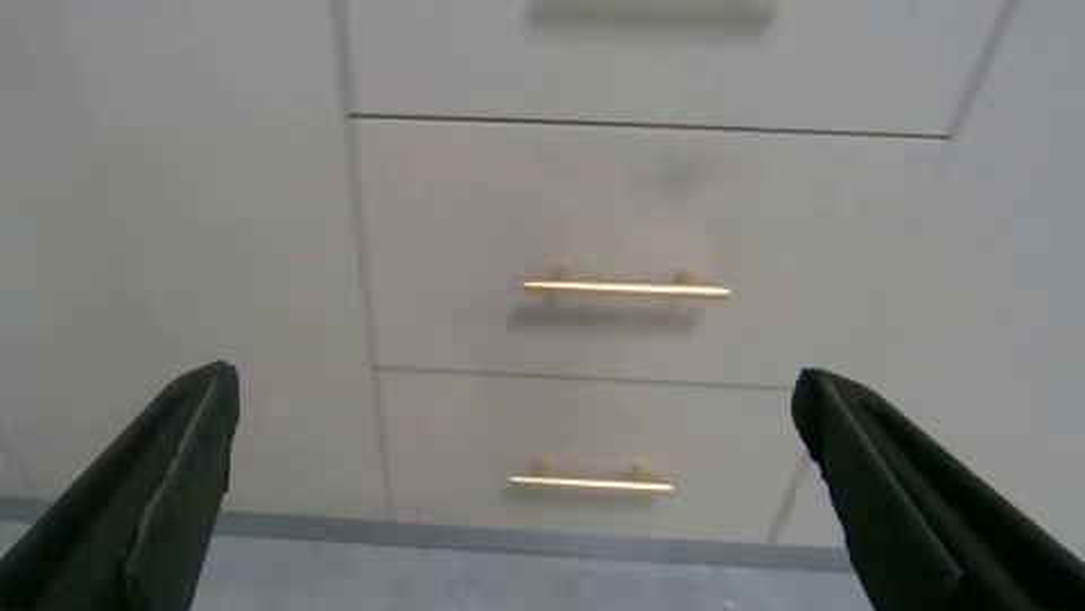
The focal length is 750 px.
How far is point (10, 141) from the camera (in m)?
0.555
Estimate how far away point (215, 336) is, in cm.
67.8
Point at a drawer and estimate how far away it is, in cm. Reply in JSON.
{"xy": [855, 66], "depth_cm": 48.0}
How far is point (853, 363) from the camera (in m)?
0.650
